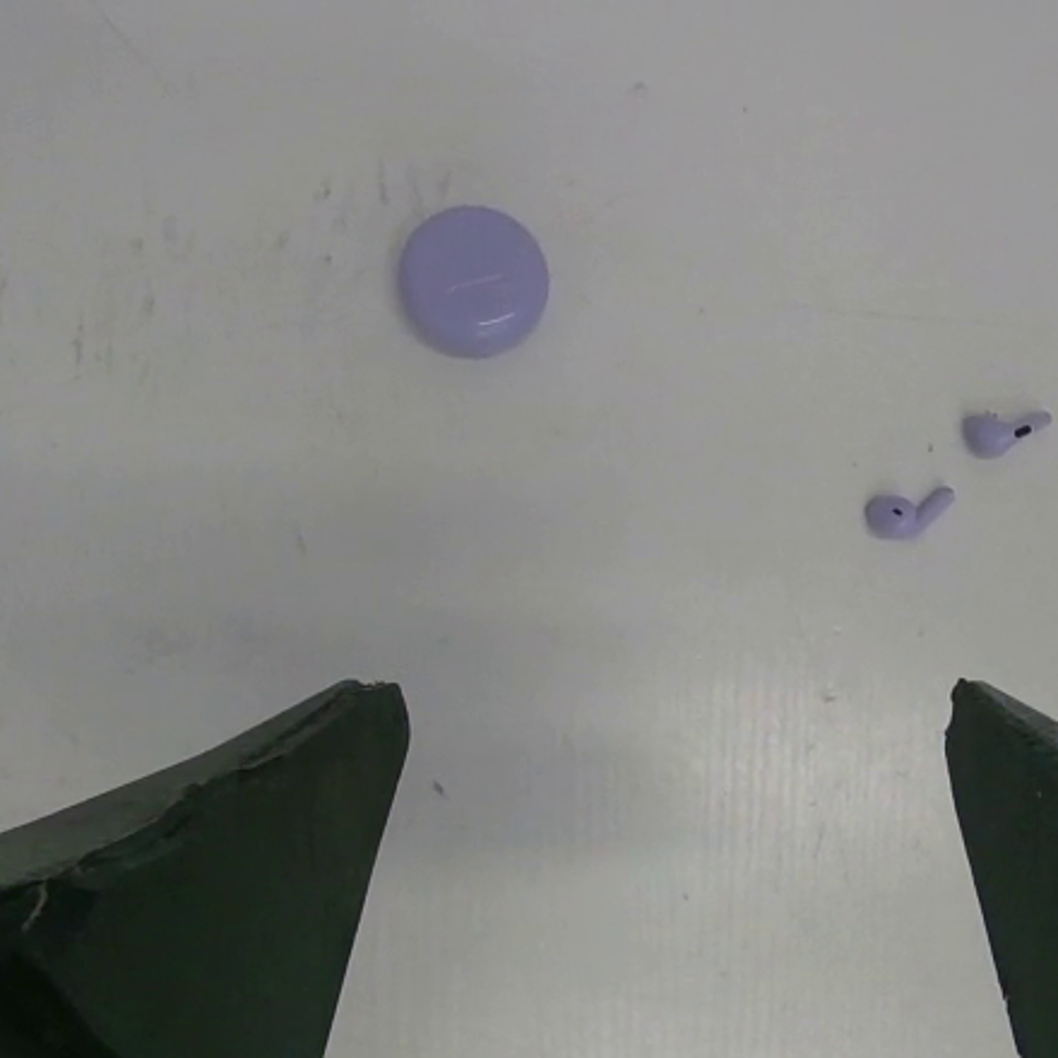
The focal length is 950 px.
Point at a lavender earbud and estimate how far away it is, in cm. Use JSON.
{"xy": [893, 518], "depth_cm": 33.0}
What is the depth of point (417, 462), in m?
0.32
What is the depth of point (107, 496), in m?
0.30
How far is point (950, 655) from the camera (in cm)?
33.6
